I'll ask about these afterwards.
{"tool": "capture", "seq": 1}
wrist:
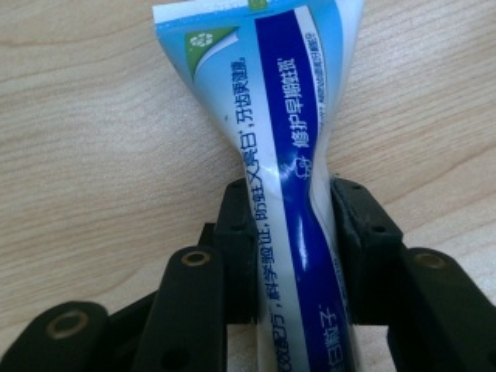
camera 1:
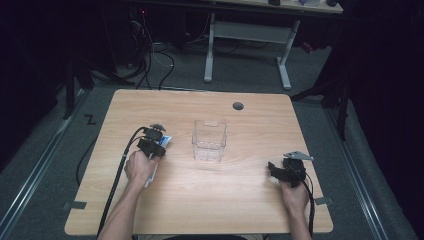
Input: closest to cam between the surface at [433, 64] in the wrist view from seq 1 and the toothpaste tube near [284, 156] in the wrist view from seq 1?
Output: The toothpaste tube near [284, 156] in the wrist view from seq 1
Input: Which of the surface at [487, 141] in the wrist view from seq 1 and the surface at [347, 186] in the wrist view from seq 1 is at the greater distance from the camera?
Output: The surface at [487, 141] in the wrist view from seq 1
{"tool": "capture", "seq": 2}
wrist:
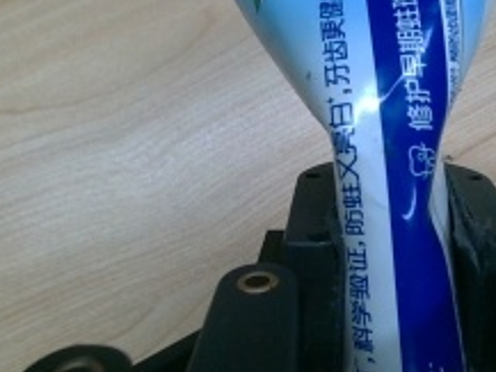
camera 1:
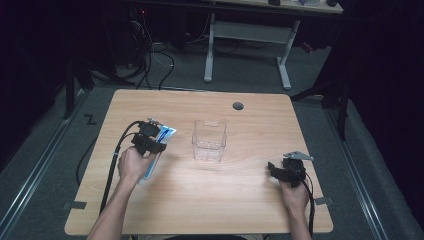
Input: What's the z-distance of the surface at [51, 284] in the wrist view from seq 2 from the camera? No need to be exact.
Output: Approximately 19 centimetres
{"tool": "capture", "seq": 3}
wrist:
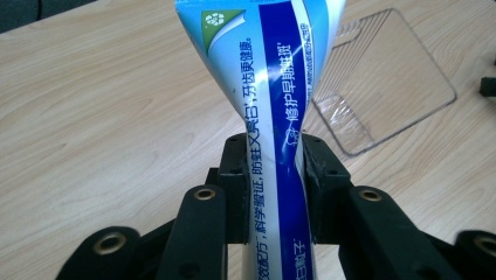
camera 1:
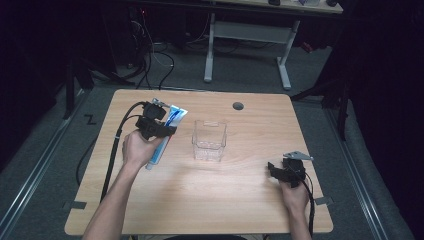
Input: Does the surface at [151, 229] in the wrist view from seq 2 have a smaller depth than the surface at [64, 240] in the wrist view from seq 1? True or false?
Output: False
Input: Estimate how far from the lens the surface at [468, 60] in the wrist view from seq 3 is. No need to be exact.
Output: Approximately 34 centimetres
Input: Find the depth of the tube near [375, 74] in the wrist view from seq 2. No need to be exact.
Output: Approximately 8 centimetres
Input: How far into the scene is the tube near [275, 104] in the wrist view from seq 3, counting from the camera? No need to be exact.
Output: Approximately 8 centimetres
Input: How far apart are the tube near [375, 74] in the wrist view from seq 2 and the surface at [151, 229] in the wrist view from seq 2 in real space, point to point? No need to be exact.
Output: Approximately 13 centimetres
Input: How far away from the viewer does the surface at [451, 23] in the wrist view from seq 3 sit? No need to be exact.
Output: Approximately 37 centimetres
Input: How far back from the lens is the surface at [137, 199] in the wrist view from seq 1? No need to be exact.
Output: Approximately 12 centimetres
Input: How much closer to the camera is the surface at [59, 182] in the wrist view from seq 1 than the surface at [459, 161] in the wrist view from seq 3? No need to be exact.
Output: 17 centimetres
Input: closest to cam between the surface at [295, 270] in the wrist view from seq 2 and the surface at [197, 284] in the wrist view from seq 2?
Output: The surface at [295, 270] in the wrist view from seq 2
